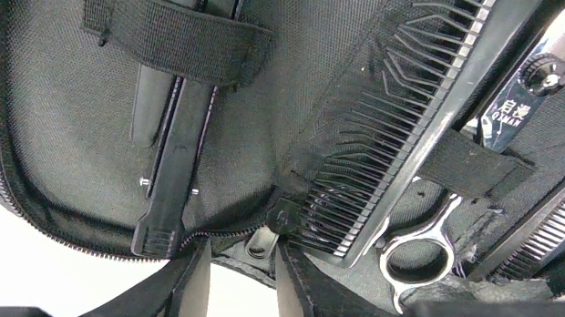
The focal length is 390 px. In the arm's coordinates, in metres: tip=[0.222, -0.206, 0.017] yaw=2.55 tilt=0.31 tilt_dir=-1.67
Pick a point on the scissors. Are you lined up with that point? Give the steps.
Scissors: pixel (534, 80)
Spot straight below the gripper: (240, 246)
Offset right in the image ≈ 0.073 m
Offset up in the image ≈ 0.071 m
Image right, in the arm's axes = (cos(yaw), sin(yaw)) = (cos(2.55), sin(2.55)) = (-0.830, 0.558)
Image up, in the arm's axes = (-sin(yaw), cos(yaw)) = (-0.558, -0.830)
Move = offset right × image right + offset up × image up = 0.073 × (-0.830, 0.558) + 0.071 × (-0.558, -0.830) = (-0.100, -0.018) m
Target = tip + move = (0.222, -0.206) + (-0.100, -0.018) = (0.122, -0.224) m
Length of the move = √((-0.100)² + (-0.018)²) = 0.102 m
Lined up (within 0.02 m)? 0.102 ≥ 0.02, so no
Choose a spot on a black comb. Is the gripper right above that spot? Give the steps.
Black comb: pixel (440, 51)
Spot straight below the gripper: (240, 246)
Offset right in the image ≈ 0.050 m
Offset up in the image ≈ 0.077 m
Image right, in the arm's axes = (cos(yaw), sin(yaw)) = (cos(2.55), sin(2.55)) = (-0.830, 0.558)
Image up, in the arm's axes = (-sin(yaw), cos(yaw)) = (-0.558, -0.830)
Move = offset right × image right + offset up × image up = 0.050 × (-0.830, 0.558) + 0.077 × (-0.558, -0.830) = (-0.084, -0.036) m
Target = tip + move = (0.222, -0.206) + (-0.084, -0.036) = (0.138, -0.242) m
Length of the move = √((-0.084)² + (-0.036)²) = 0.091 m
Lined up (within 0.02 m)? 0.091 ≥ 0.02, so no
